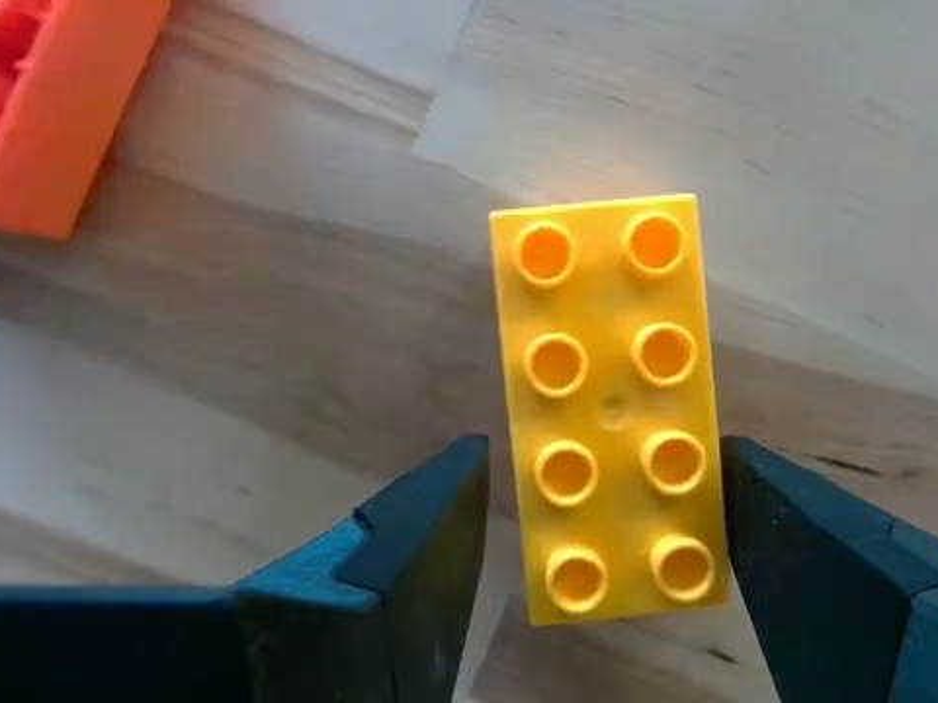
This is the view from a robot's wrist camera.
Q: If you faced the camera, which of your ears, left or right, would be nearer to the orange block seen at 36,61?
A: Right
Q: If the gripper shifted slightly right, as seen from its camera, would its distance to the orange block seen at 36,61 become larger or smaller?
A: Larger
